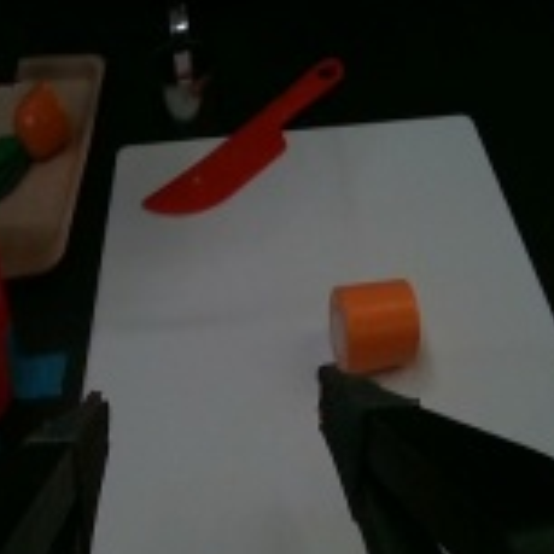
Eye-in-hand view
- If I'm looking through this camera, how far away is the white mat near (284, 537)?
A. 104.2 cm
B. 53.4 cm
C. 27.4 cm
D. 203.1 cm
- C
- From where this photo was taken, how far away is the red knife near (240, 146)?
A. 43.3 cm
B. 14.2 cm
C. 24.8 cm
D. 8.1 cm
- A
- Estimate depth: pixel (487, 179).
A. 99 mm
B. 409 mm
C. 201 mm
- B
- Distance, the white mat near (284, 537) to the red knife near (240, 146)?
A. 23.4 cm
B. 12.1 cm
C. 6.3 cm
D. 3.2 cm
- A
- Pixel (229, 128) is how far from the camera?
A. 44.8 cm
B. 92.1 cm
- A
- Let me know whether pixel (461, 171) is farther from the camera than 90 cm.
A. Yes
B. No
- B
